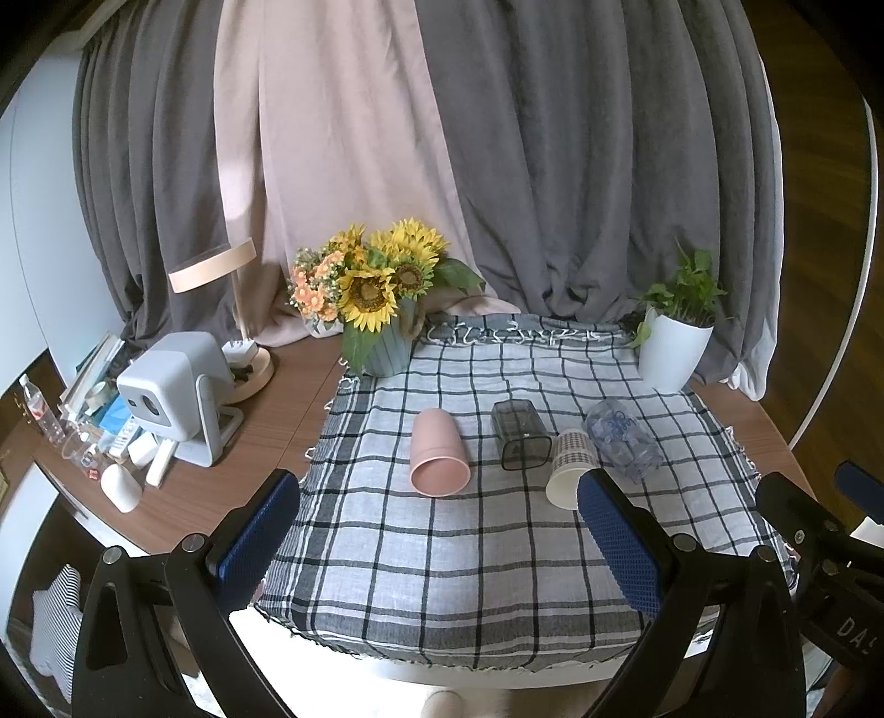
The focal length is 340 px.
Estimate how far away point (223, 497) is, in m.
0.408
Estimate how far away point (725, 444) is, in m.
0.420
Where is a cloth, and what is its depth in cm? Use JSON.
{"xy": [483, 576], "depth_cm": 32.1}
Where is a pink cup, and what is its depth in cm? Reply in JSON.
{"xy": [440, 469], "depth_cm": 42.4}
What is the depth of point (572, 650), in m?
0.239
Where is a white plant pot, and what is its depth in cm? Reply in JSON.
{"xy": [673, 350], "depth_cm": 49.1}
